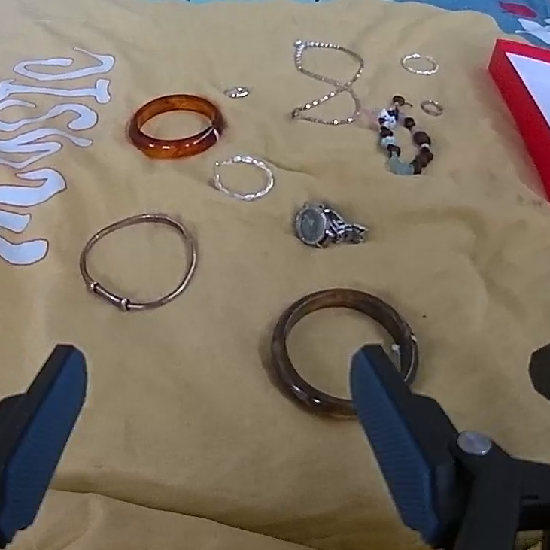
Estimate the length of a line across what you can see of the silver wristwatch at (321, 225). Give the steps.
Real size ≈ 4.4 cm
Edges: (293, 225), (363, 225)
Apparent size = 363 - 293 = 70 px
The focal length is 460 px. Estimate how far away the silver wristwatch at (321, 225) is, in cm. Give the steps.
Depth = focal length * real size / apparent size = 460 * 4.4 / 70 = 28.9 cm
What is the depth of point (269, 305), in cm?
24.4
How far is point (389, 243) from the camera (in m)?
0.270
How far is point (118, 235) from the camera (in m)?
0.279
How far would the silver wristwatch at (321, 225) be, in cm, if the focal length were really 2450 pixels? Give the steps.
Depth = focal length * real size / apparent size = 2450 * 4.4 / 70 = 154.0 cm
